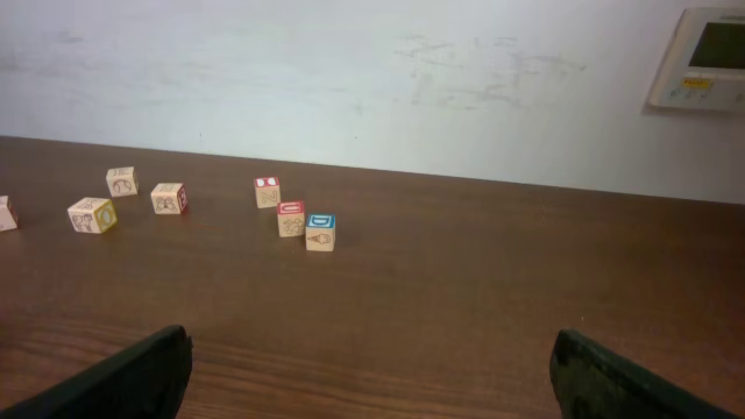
I'm aiming for the pale tan block at <91, 213>: left or right from here?

left

How far does the hand have to reach forward to get level with the pale tan block at <91, 213> in mm? Roughly is fine. Leave out the unit.

302

